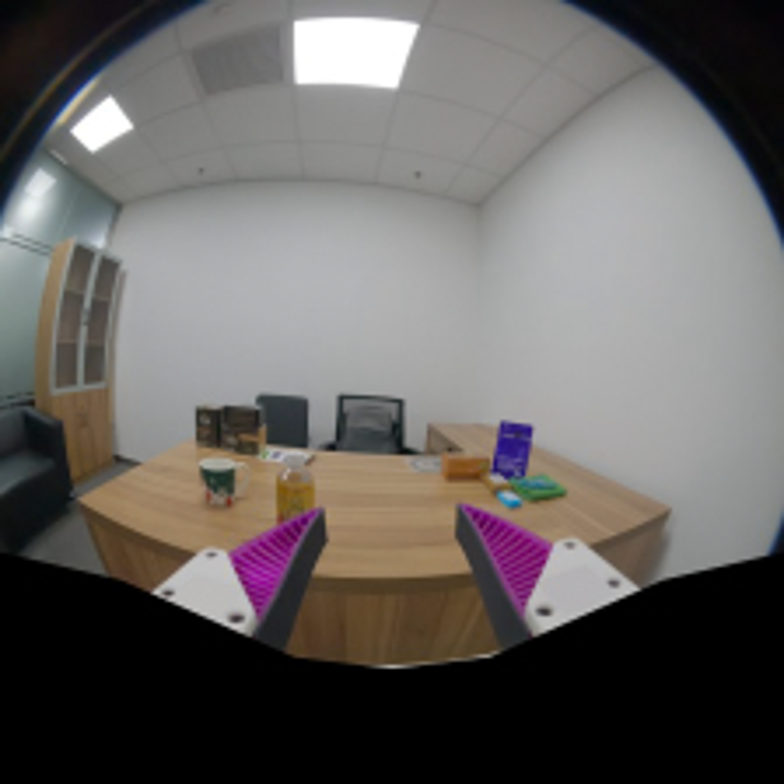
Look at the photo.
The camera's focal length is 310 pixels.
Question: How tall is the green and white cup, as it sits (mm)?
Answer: I'd say 93 mm.

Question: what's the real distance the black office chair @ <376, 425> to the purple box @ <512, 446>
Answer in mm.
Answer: They're about 990 mm apart.

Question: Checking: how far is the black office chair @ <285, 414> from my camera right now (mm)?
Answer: About 1897 mm.

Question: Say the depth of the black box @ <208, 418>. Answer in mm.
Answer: 923 mm.

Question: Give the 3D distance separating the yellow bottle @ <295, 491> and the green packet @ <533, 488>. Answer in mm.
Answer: Around 677 mm.

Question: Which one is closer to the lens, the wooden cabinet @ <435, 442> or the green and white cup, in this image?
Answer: The green and white cup sits closer.

